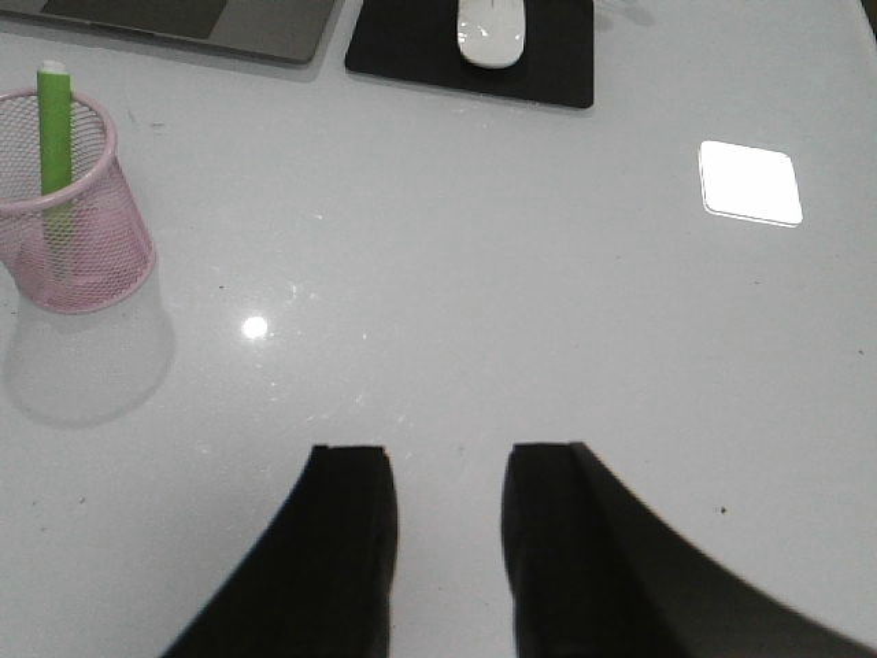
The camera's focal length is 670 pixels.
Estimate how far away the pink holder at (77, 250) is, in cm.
38.1
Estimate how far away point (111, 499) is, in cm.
35.3
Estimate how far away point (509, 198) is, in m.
0.497
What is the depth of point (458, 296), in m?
0.444
